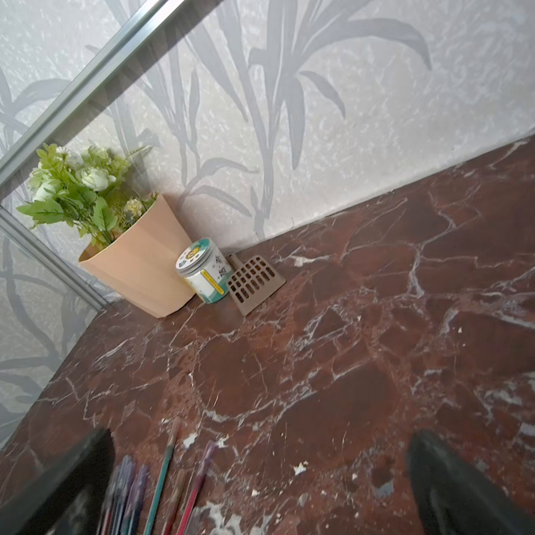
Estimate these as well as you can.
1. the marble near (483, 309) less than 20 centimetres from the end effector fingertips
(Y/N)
N.
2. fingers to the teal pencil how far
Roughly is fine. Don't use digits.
Thirty-five centimetres.
